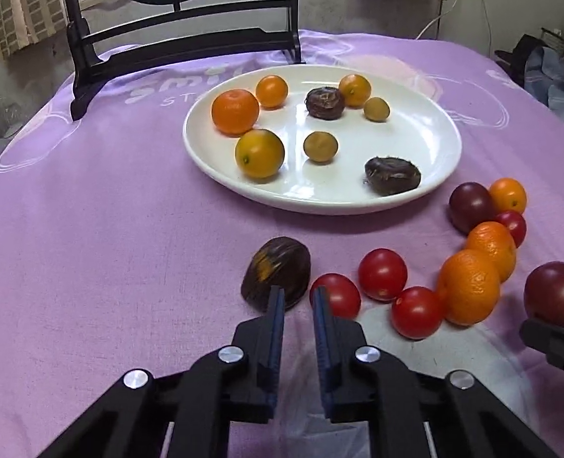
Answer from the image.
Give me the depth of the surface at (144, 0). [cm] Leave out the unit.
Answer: 33.0
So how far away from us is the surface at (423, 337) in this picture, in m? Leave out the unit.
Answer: 0.150
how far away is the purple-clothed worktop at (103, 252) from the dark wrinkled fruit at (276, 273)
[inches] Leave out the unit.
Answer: 5.5
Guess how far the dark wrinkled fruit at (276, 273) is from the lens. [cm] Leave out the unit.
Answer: 15.7
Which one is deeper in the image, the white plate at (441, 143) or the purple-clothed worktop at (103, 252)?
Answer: white plate
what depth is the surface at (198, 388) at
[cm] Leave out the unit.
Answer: 6.5
